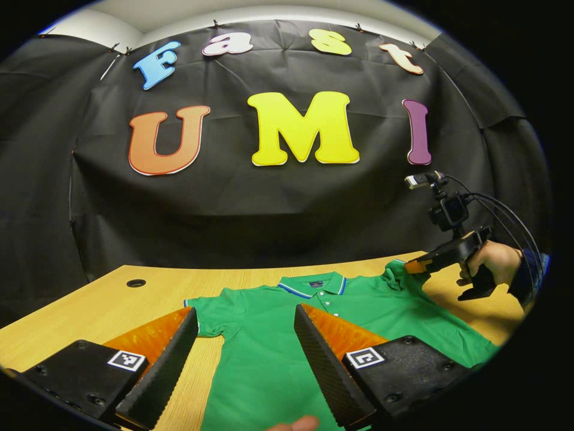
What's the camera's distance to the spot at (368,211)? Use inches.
Maybe 24.1 in.

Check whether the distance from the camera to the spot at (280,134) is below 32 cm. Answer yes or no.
no

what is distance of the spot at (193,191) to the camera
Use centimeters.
Its depth is about 53.8 cm.

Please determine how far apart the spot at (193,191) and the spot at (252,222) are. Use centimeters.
I'd say 21.7 cm.

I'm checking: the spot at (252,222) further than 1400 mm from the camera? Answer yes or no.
no

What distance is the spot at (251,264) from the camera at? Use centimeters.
Its depth is about 60.2 cm.

